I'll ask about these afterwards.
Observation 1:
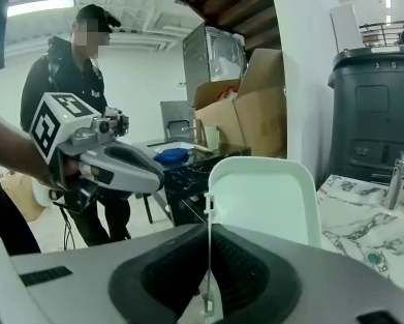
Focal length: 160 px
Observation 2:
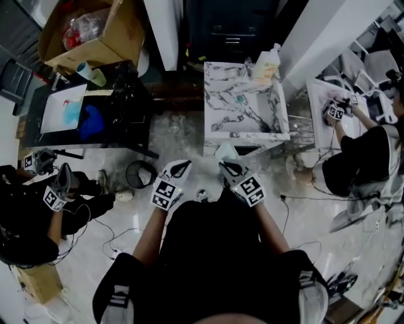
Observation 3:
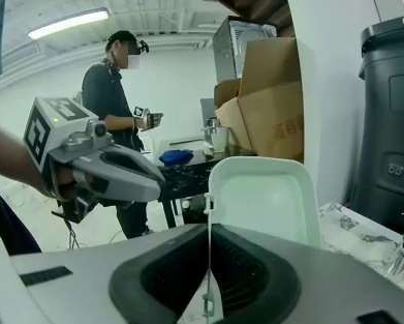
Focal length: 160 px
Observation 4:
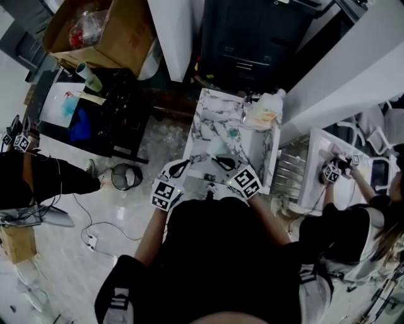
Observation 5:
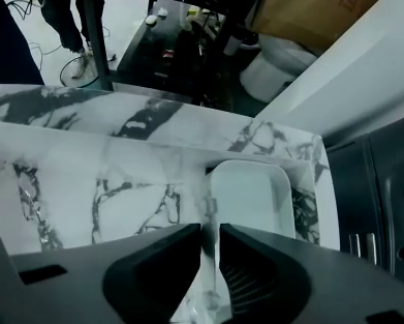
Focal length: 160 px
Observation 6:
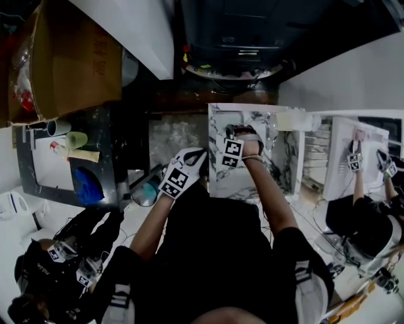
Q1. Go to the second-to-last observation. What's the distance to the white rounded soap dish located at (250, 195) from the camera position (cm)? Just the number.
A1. 12.9

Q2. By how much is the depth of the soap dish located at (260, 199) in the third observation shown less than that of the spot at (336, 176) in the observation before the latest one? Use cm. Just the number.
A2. 19.8

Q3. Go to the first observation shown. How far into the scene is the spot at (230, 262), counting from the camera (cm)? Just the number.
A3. 8.9

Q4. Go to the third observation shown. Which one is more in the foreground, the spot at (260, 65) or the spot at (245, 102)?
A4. spot at (260, 65)

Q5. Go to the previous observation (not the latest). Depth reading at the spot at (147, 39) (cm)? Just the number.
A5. 64.4

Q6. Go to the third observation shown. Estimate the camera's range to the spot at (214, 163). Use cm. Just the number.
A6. 69.4

